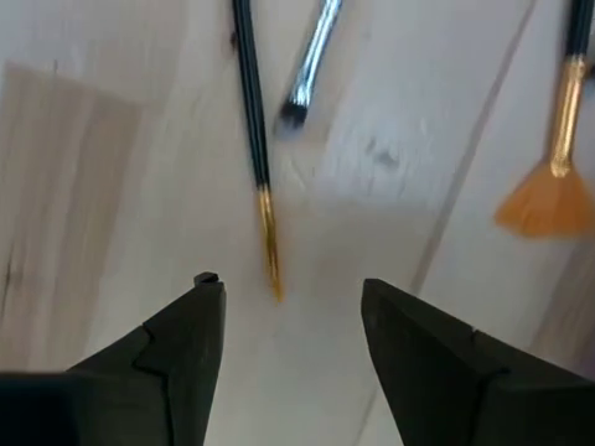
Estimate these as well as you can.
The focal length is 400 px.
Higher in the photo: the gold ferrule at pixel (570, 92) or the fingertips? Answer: The gold ferrule at pixel (570, 92).
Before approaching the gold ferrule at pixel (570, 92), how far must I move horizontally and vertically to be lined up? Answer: Right by 3.2 inches, then up by 2.0 inches.
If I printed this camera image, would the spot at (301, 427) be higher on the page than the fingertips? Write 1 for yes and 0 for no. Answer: 0.
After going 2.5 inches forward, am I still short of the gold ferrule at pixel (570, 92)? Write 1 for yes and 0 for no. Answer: 0
